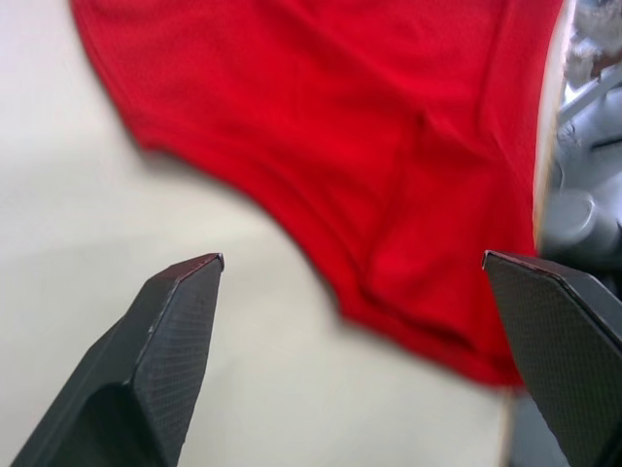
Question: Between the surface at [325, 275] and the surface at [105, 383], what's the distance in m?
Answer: around 0.133 meters

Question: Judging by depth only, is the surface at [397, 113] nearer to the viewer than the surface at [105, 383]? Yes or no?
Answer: no

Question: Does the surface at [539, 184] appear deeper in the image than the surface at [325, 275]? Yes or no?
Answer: yes

